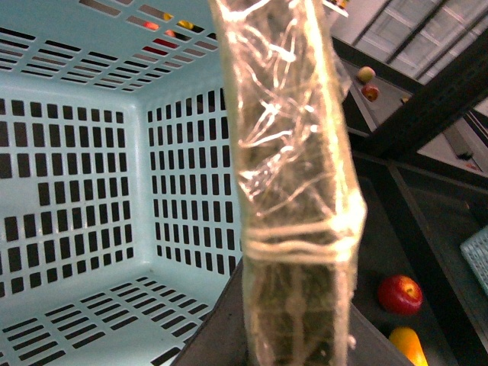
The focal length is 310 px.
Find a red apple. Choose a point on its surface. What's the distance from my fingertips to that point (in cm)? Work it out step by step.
Where the fingertips would meet: pixel (274, 242), depth ≈ 10.2 cm
Red apple: pixel (400, 296), depth ≈ 64.0 cm
Ahead = object depth − fingertip depth = 64.0 − 10.2 = 53.8 cm
Right of the fingertips ≈ 32.2 cm
Down from the fingertips ≈ 21.5 cm
Straight-line distance = √(ahead² + right² + down²) = √(53.8² + 32.2² + 21.5²) = 66.3 cm
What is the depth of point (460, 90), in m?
0.799
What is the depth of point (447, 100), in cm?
82.3
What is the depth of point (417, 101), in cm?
84.2
